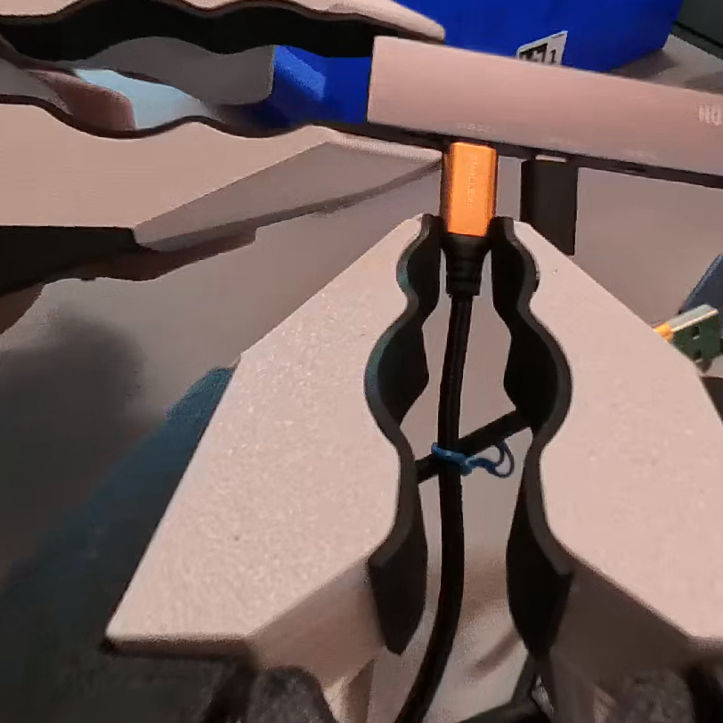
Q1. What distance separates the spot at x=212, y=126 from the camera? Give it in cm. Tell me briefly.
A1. The spot at x=212, y=126 is at a depth of 14.7 centimeters.

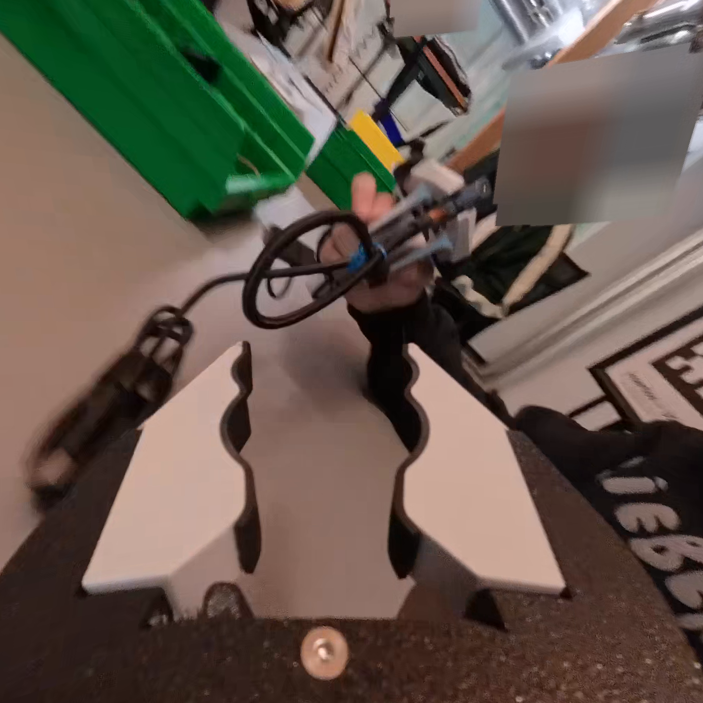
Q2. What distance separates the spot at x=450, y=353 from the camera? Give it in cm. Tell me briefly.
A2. The spot at x=450, y=353 is at a depth of 43.4 centimeters.

